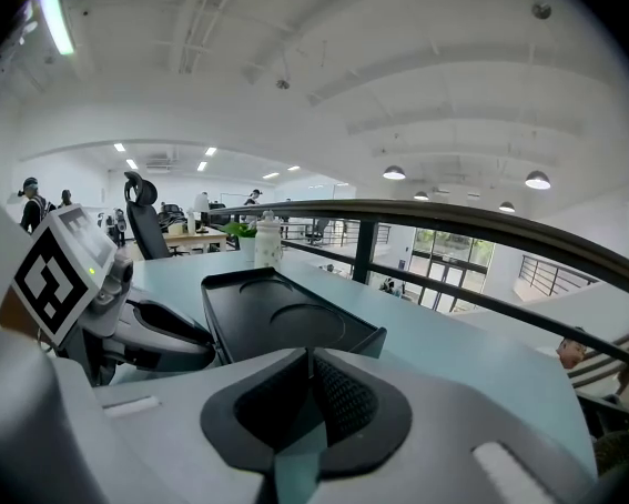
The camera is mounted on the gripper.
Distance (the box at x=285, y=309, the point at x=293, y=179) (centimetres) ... 597.7
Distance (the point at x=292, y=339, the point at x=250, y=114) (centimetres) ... 383.5
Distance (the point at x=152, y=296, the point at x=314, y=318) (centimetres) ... 19.7
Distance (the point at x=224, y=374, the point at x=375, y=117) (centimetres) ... 492.4
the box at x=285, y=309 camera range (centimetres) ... 20.6
